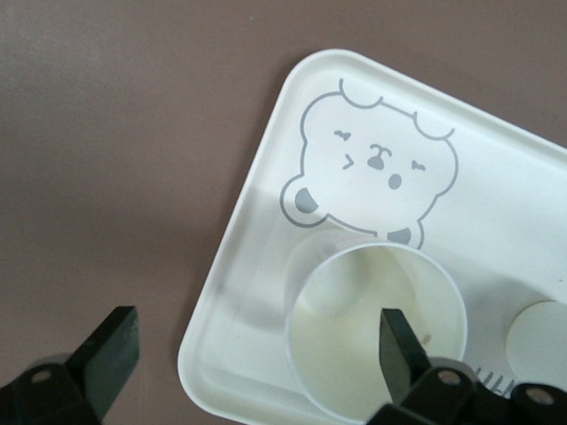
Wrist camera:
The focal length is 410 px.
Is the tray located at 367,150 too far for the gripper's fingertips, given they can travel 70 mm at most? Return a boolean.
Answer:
true
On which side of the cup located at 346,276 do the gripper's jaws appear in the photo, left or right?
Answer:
left
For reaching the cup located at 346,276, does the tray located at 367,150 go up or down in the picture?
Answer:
down
